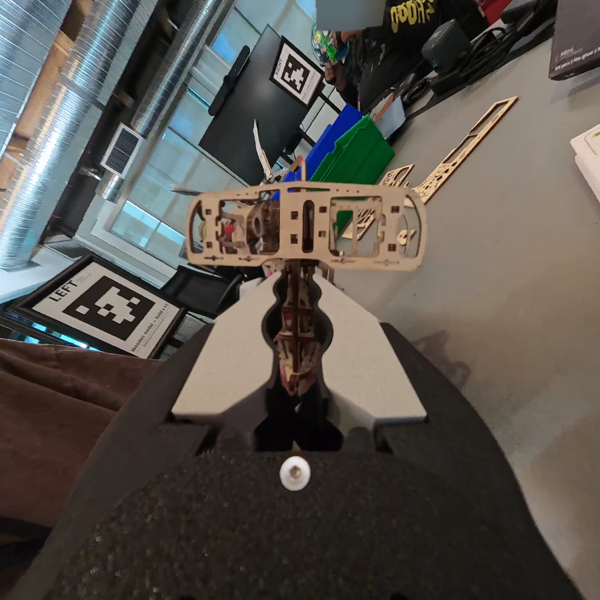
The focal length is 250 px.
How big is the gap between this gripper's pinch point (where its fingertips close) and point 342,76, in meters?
1.647

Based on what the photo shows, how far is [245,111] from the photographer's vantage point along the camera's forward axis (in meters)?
3.346

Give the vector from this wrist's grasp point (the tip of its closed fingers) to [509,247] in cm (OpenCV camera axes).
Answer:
(18.3, -3.1, 6.7)

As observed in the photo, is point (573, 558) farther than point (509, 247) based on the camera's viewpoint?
No

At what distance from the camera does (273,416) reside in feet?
0.763

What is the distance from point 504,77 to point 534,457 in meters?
0.499

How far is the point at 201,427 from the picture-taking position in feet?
0.202

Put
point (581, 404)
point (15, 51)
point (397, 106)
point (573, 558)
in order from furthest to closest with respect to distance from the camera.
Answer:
point (15, 51)
point (397, 106)
point (581, 404)
point (573, 558)

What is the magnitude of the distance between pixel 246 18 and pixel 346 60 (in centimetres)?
474.1

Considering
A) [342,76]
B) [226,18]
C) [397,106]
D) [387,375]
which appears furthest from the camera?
[226,18]

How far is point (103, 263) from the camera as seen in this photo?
0.725 metres

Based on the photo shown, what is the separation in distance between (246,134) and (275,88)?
2.214ft

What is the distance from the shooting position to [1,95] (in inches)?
77.38

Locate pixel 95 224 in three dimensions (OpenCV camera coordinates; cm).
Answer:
(-360.5, -132.8, 443.0)

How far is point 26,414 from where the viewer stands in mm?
272

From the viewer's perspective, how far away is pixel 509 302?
0.637 feet

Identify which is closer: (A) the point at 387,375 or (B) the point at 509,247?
(A) the point at 387,375

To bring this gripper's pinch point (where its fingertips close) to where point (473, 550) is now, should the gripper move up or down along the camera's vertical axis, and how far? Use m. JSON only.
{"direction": "down", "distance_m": 0.055}

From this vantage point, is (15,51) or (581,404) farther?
(15,51)

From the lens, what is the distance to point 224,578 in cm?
3.8

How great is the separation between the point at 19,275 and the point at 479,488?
4517 mm

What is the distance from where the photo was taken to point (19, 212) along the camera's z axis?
2.705m

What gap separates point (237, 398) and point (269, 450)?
23.2 centimetres

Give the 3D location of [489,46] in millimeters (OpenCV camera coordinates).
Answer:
(321, -431, 427)

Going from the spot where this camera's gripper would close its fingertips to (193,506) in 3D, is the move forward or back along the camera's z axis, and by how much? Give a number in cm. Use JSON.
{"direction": "back", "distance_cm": 10.7}

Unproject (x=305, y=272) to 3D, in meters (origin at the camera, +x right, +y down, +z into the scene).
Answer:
(0.003, -0.016, 0.152)

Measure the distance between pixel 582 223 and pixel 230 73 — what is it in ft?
13.664
